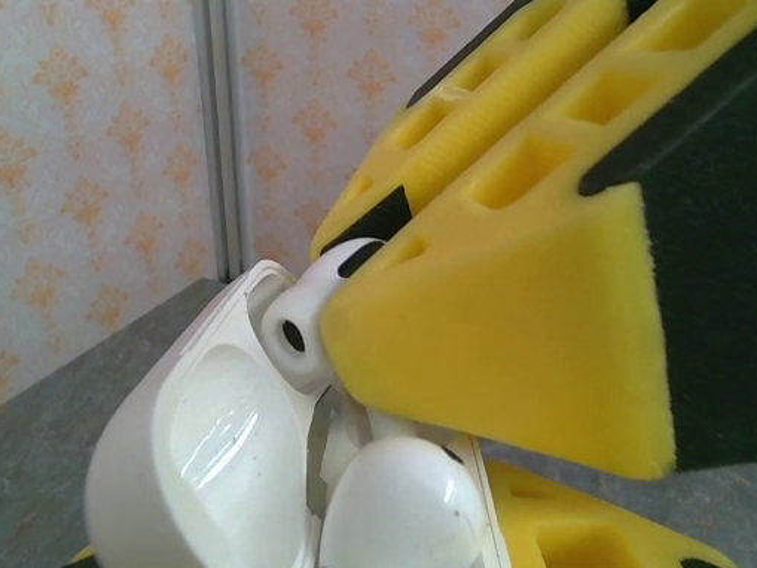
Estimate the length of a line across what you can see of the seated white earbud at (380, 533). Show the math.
Real size: about 1.8 cm
Edge pixels: (321, 533), (488, 533)
Size in pixels = 488 - 321 = 167 px
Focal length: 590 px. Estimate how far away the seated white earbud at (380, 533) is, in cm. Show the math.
Depth = focal length * real size / size in pixels = 590 * 1.8 / 167 = 6.4 cm
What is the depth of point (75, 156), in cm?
57.4
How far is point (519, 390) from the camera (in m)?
0.062
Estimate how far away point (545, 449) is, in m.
0.066
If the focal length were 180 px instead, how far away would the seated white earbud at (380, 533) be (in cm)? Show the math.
Depth = focal length * real size / size in pixels = 180 * 1.8 / 167 = 1.9 cm
